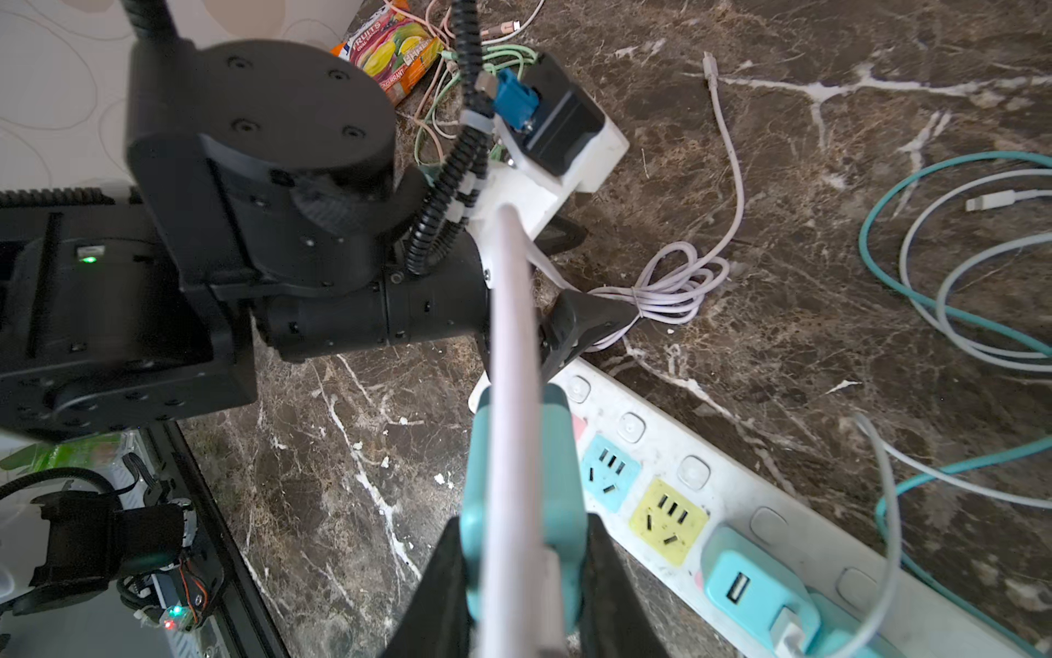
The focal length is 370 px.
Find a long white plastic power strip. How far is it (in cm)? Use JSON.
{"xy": [834, 563], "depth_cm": 18.4}
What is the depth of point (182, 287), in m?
0.119
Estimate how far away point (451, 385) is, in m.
0.334
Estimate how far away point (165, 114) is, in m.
0.091
